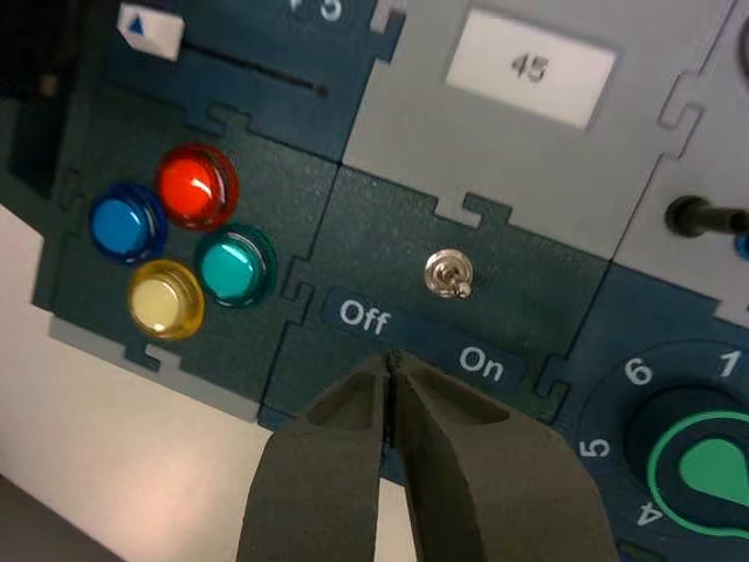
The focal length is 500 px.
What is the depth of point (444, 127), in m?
0.17
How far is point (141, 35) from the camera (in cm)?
18.0
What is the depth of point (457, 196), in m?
0.18
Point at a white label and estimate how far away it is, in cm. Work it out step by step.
Location: (541, 70)
Endpoints: (459, 43), (602, 92)
Size in pixels = sqrt((602 - 459)^2 + (92 - 43)^2) = 151 px
Real size: about 4.9 cm
Depth = focal length * real size / size in pixels = 500 * 4.9 / 151 = 16.2 cm
